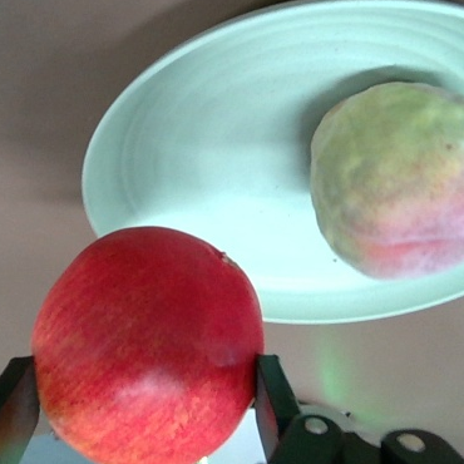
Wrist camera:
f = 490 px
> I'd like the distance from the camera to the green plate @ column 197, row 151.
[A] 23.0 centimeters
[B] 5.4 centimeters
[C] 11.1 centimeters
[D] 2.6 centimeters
[A]
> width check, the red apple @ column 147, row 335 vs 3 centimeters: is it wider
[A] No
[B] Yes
[B]
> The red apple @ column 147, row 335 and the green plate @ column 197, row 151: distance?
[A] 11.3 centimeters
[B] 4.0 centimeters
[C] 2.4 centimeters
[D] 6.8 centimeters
[A]
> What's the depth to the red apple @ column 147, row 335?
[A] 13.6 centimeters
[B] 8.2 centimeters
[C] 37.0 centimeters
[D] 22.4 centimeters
[A]
